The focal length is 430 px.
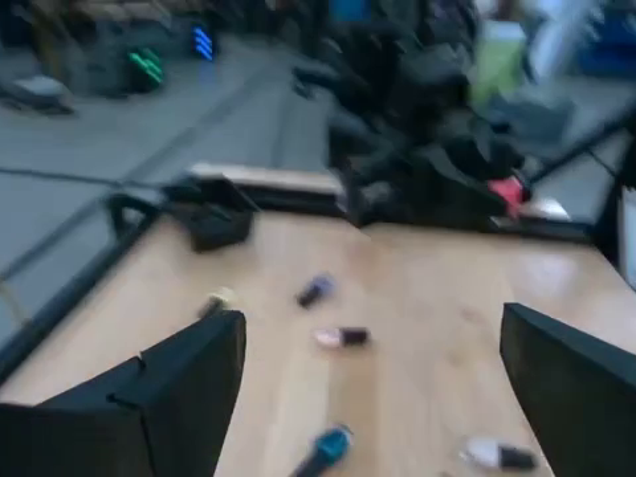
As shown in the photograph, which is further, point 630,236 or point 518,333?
point 630,236

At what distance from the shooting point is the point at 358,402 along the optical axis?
413 millimetres

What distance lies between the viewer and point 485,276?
61.4cm

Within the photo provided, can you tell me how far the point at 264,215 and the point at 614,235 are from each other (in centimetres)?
57.2

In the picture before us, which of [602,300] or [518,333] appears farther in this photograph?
[602,300]

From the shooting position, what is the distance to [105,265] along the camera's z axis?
0.563 m

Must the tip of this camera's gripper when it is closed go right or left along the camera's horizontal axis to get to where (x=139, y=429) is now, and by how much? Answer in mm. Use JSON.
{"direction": "left", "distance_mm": 38}

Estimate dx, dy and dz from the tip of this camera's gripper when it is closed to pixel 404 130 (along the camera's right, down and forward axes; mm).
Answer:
(60, -111, 252)

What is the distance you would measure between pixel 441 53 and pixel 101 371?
0.435 m

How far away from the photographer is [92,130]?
139.96 inches

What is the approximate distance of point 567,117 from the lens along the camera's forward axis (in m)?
0.953

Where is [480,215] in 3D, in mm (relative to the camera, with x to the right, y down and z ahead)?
(123, -17, 321)

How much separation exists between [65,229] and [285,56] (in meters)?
4.445

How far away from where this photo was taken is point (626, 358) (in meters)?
0.073

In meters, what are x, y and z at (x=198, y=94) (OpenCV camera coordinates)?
(-1.316, -1.581, 4.772)

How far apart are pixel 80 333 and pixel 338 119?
357 mm

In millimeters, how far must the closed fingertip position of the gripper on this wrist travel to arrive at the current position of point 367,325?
411

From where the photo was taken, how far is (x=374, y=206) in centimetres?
34.4

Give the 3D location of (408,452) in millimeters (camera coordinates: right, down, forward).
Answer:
(80, 188, 370)

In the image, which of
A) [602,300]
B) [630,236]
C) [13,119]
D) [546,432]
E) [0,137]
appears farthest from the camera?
[13,119]

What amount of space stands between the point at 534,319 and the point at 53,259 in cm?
229.9

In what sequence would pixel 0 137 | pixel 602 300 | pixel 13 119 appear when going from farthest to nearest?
pixel 13 119 > pixel 0 137 > pixel 602 300

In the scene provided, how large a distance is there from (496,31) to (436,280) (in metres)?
0.846

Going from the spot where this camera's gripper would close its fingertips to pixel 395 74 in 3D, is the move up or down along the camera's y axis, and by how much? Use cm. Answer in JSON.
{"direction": "up", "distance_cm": 16.5}

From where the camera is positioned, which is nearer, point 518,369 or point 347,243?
point 518,369

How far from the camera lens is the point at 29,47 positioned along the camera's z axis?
418.1 cm

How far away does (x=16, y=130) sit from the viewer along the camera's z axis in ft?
11.233
